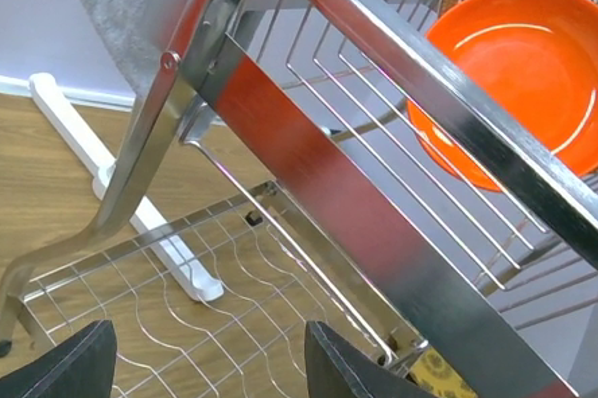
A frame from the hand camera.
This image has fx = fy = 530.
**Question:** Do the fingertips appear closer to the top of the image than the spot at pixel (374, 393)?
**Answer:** Yes.

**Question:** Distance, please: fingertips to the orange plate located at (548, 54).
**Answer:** About 366 mm.

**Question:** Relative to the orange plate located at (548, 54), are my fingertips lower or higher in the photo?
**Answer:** Lower.

